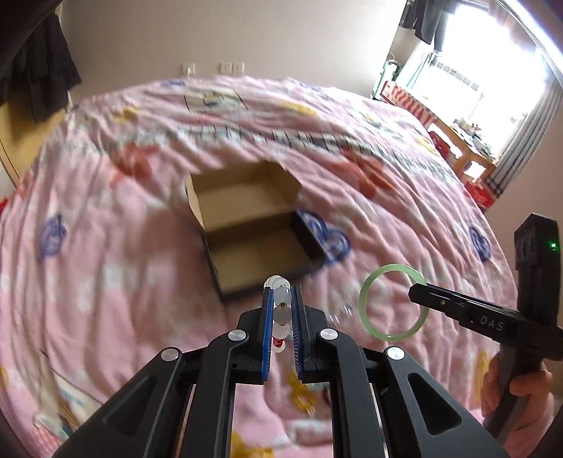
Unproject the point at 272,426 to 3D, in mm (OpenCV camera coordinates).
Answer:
(-10, 231, 199)

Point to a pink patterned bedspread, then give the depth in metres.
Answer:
[386,197], 0.440 metres

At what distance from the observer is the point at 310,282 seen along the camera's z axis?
0.312 metres

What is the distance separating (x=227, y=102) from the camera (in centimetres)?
55.1

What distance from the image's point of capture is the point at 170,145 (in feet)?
1.356

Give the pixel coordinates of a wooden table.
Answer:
(472,154)

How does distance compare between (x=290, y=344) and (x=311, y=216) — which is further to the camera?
(x=311, y=216)

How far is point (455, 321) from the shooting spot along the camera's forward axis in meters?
0.314

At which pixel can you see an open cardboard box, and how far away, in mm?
[252, 225], 325 mm

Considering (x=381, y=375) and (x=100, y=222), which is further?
(x=100, y=222)

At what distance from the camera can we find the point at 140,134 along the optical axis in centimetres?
42.5

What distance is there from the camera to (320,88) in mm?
723

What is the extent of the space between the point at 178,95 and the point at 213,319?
28.64 inches

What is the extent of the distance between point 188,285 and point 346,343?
0.826ft

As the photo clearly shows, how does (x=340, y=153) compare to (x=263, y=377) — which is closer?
(x=263, y=377)

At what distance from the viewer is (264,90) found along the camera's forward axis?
619mm

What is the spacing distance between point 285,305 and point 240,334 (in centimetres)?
4.4

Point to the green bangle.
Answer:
[362,298]

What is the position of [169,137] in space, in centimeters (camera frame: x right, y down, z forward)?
(-26.6, -25.2, 42.7)

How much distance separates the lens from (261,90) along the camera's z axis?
24.49 inches

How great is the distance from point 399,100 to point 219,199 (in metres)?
1.925
